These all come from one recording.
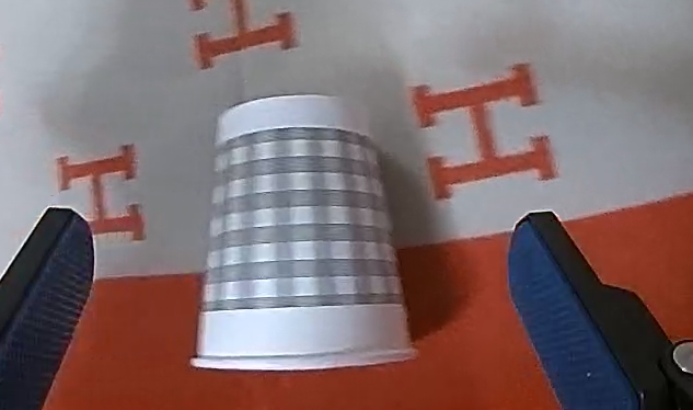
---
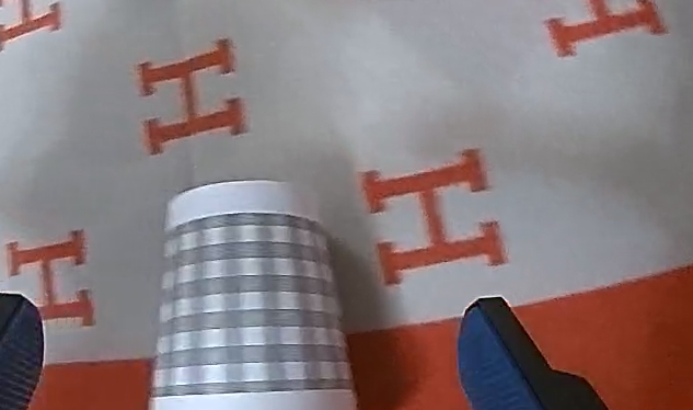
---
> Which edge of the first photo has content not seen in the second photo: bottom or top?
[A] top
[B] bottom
[B] bottom
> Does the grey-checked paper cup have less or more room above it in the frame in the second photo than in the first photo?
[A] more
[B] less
[A] more
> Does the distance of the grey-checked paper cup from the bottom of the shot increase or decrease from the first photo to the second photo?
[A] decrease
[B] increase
[A] decrease
